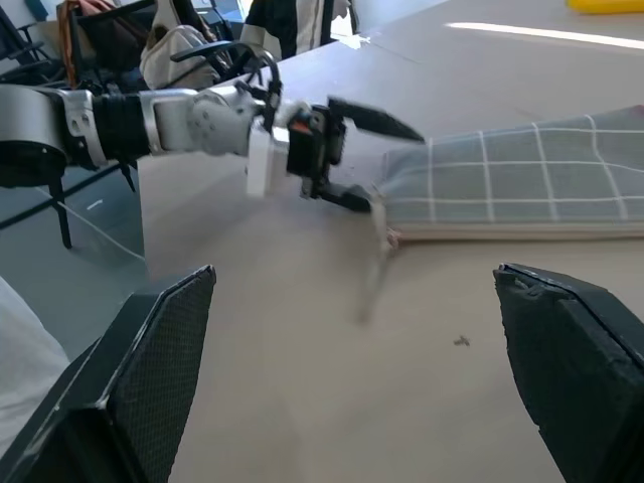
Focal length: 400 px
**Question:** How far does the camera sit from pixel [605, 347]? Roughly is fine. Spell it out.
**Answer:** Six centimetres.

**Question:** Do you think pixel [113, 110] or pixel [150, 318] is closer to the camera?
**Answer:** Pixel [150, 318].

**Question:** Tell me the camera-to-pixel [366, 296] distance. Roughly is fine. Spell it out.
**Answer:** Twenty-seven centimetres.

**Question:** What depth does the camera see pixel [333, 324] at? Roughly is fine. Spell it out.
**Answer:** Twenty-six centimetres.

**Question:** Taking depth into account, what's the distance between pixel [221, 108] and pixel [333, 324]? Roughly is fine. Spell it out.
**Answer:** Twenty centimetres.

